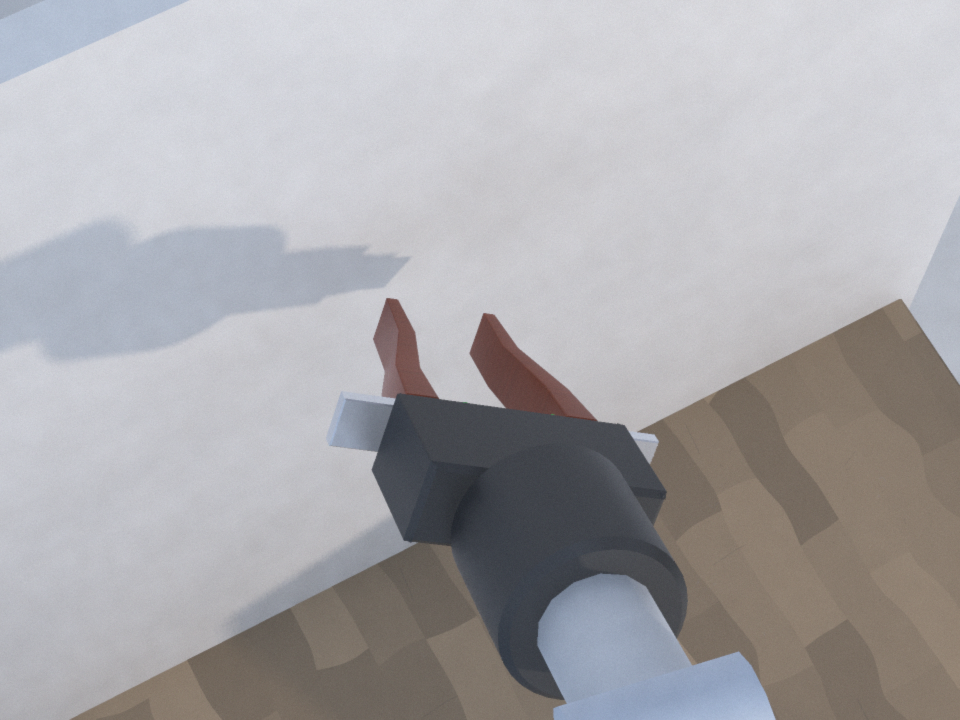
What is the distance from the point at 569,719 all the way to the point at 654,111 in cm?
33.4

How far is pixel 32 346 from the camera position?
873 millimetres

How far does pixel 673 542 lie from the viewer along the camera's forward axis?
1.294m

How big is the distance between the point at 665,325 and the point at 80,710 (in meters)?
0.354

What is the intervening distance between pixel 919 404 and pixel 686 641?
0.616ft

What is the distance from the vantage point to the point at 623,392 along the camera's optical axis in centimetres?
125.1

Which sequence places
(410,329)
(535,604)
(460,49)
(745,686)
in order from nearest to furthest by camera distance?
1. (745,686)
2. (535,604)
3. (460,49)
4. (410,329)

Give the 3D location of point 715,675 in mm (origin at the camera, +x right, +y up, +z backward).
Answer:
(69, -92, -716)

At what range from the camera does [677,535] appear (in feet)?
4.250

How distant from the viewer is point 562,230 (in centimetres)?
102.9

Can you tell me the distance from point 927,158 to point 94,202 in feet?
1.674

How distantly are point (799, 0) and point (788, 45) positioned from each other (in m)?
0.034

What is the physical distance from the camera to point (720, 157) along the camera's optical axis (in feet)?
3.441

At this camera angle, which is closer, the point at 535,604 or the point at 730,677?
the point at 730,677

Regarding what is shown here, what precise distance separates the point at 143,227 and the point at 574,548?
7.54 inches

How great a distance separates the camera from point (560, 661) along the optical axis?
75.8 centimetres

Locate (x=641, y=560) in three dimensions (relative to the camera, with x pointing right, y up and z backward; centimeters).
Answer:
(5.1, -6.3, -77.6)

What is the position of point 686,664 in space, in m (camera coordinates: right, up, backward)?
(0.062, -0.092, -0.744)

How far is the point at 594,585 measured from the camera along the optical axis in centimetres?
76.9

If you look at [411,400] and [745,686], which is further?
[411,400]

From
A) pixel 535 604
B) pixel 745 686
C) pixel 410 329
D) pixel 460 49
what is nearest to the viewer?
pixel 745 686

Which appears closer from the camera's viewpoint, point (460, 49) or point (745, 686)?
point (745, 686)

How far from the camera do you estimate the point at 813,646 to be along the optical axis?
1273mm
